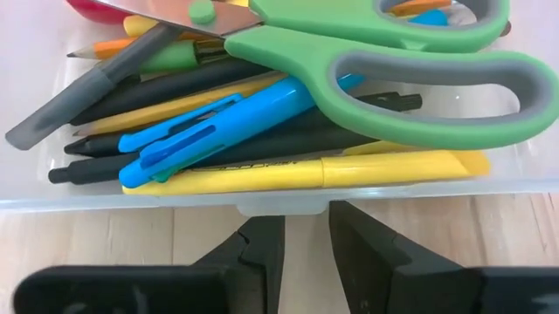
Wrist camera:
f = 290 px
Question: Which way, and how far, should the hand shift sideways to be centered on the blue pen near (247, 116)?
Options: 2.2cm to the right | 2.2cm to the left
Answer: 2.2cm to the left

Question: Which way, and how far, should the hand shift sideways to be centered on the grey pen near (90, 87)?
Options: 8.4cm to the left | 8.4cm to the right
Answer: 8.4cm to the left

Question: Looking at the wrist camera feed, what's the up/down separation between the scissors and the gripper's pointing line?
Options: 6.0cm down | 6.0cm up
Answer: 6.0cm up

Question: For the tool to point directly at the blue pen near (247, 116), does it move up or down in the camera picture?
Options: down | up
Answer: up

